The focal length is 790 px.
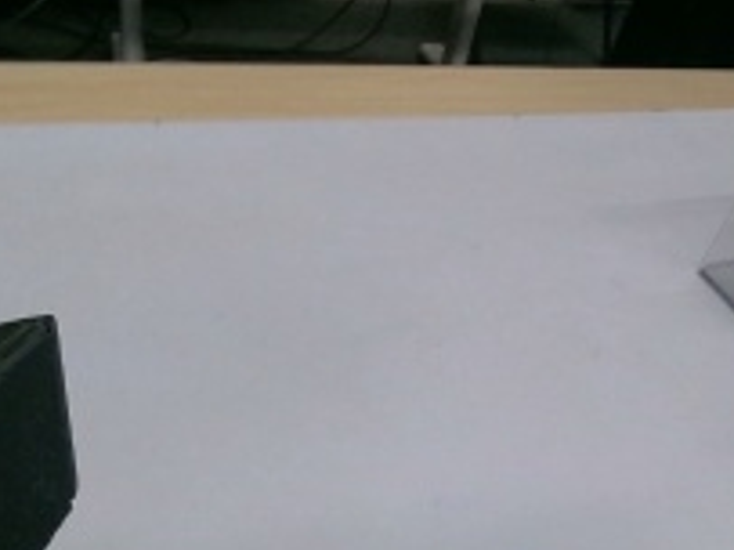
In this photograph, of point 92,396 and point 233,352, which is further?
point 233,352

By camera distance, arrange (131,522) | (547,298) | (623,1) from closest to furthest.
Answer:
(131,522), (547,298), (623,1)

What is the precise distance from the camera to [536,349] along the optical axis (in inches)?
12.11

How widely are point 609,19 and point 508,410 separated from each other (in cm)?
216.8

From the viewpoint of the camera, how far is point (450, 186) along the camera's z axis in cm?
38.8

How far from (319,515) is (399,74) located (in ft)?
1.133

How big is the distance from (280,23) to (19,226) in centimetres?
178.2

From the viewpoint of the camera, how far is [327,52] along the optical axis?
6.278ft

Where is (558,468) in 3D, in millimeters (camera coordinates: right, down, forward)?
(66, 67, 263)

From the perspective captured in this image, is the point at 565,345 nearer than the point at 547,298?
Yes

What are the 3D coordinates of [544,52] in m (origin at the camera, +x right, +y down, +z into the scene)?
(0.494, -0.613, 2.210)

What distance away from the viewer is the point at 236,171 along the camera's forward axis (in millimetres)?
367

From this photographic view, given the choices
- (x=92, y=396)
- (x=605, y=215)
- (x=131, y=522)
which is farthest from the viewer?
(x=605, y=215)

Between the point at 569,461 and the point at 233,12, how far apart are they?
1906 millimetres

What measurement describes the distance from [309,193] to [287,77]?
0.486 feet

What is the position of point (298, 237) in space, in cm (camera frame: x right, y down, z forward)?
(-2.9, -1.5, 33.7)

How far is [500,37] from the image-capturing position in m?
2.238

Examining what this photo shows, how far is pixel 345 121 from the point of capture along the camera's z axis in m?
0.420

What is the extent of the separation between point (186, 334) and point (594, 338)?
6.39 inches

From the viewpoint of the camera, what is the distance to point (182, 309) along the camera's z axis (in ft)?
0.959

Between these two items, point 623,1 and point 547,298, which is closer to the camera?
point 547,298

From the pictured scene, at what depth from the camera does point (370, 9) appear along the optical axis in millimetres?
2143

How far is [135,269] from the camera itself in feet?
0.998
